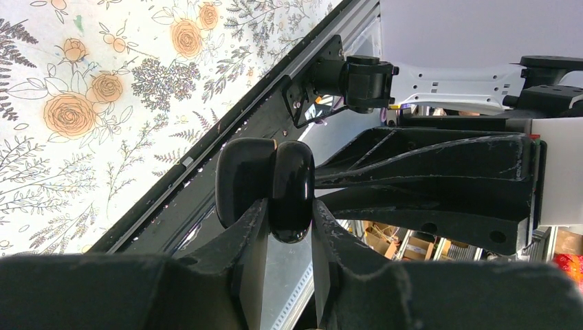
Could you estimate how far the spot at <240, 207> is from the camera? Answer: 14.8 cm
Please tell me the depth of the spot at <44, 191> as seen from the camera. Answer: 26.2 cm
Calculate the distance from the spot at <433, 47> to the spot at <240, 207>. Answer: 74.9 cm
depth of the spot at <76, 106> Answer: 26.6 cm
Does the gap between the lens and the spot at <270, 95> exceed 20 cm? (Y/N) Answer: Y
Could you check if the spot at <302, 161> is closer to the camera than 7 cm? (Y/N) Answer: N
